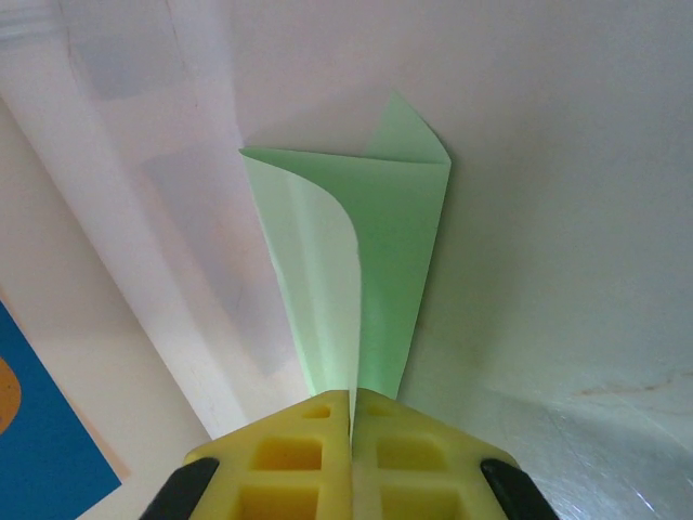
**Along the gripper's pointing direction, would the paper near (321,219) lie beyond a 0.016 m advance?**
yes

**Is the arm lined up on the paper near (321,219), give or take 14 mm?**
no

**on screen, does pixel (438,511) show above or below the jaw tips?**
below

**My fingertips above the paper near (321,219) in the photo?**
no

